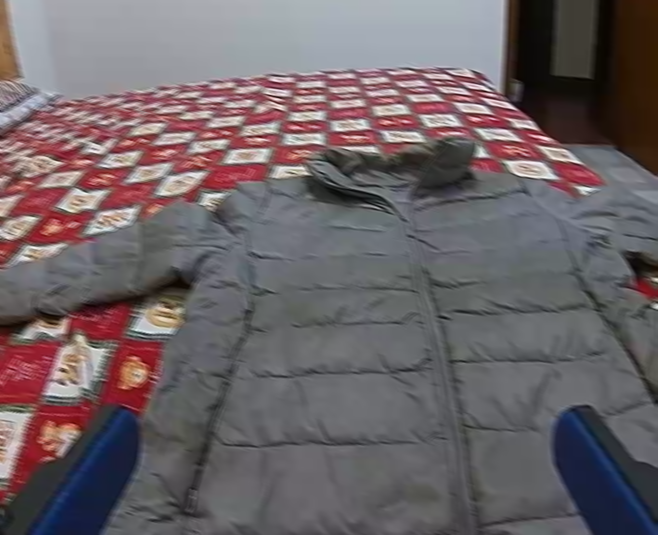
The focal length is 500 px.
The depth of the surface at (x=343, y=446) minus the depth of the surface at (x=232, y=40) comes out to -2035 mm.
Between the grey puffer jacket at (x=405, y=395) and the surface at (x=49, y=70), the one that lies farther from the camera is the surface at (x=49, y=70).
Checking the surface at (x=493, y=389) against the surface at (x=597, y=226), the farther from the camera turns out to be the surface at (x=597, y=226).
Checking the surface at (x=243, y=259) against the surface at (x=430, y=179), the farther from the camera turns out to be the surface at (x=430, y=179).
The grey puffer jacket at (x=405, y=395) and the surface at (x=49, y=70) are 2818 mm apart.
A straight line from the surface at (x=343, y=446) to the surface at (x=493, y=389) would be 133 mm long.
